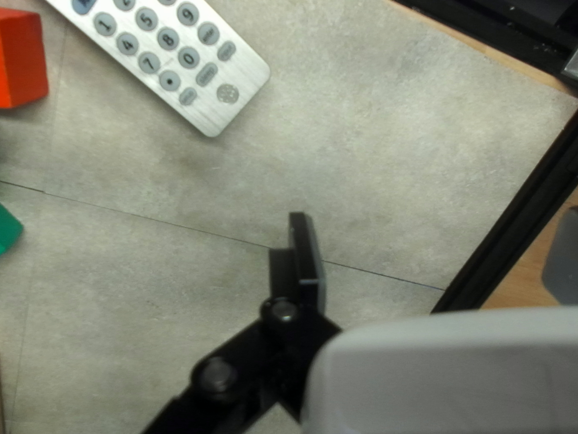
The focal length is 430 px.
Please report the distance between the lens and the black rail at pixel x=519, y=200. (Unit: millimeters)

299mm

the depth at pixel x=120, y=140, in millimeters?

243mm

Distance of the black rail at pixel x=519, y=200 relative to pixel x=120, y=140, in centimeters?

26.1cm

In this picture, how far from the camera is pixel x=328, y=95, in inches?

9.7in

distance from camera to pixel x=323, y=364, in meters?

0.077m

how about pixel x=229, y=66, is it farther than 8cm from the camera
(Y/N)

Y

